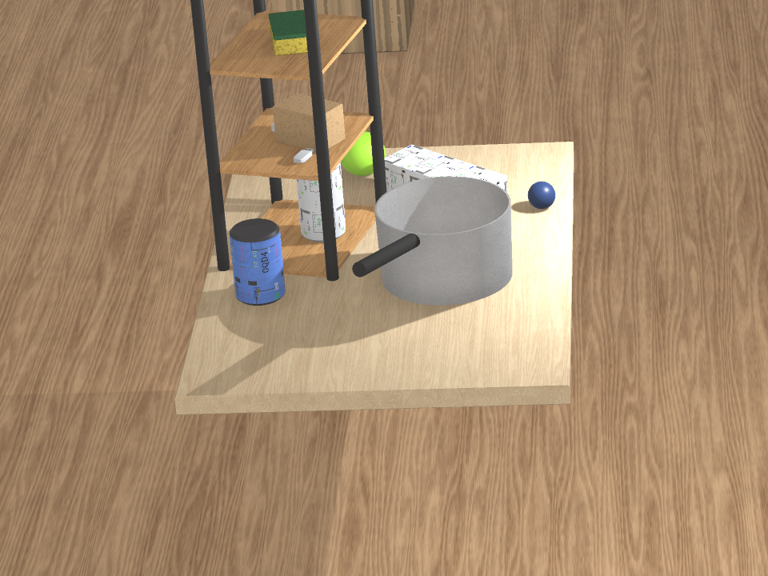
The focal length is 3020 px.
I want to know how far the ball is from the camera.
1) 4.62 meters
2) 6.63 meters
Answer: 1) 4.62 meters
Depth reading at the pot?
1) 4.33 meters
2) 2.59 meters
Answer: 1) 4.33 meters
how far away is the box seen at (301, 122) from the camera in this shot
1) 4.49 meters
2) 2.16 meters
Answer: 1) 4.49 meters
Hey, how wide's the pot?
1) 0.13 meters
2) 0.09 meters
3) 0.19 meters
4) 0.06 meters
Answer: 3) 0.19 meters
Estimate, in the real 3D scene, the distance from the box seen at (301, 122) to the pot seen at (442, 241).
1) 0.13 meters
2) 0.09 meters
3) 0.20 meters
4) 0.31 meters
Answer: 4) 0.31 meters
